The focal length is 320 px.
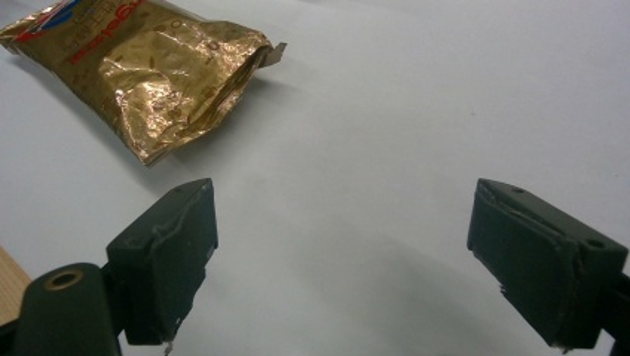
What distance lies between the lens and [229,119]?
178 millimetres

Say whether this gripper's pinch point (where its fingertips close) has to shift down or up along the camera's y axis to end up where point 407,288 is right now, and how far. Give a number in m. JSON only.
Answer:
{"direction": "down", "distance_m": 0.037}

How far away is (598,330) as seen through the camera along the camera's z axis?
6.5cm

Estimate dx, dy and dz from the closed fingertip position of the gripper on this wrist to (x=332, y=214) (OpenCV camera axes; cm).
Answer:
(-0.1, 1.0, 3.3)

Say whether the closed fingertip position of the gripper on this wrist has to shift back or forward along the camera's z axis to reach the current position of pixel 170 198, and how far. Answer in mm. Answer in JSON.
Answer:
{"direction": "back", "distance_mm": 29}

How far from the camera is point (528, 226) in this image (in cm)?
7.3

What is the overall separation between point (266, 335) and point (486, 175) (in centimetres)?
11.9

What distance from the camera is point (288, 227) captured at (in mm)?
144

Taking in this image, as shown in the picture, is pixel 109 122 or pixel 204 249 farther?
pixel 109 122

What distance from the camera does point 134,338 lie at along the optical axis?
0.219 ft

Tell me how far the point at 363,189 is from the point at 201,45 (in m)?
0.11

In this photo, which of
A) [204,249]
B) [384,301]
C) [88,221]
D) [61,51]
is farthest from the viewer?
[61,51]

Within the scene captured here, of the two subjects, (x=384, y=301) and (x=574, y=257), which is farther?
(x=384, y=301)

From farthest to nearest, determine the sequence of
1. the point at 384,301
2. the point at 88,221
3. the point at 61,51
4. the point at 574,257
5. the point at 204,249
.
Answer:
1. the point at 61,51
2. the point at 88,221
3. the point at 384,301
4. the point at 204,249
5. the point at 574,257

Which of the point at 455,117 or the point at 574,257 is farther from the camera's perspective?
the point at 455,117

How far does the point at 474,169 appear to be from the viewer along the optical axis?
151mm

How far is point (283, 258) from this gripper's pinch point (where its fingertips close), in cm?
4.3

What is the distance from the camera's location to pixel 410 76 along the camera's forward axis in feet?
0.60

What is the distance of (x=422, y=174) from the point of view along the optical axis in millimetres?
152

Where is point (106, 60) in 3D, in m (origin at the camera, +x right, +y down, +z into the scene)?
(-0.109, -0.061, 0.167)

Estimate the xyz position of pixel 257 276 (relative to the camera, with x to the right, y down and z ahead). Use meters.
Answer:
(-0.023, 0.041, 0.134)

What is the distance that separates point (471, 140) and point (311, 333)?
11.7cm

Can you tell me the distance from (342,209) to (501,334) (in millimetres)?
76

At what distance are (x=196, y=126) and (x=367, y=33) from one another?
0.12 meters

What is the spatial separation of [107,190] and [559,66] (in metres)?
0.25

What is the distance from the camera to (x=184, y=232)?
7.6cm

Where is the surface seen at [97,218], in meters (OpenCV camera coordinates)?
(-0.104, 0.020, 0.154)
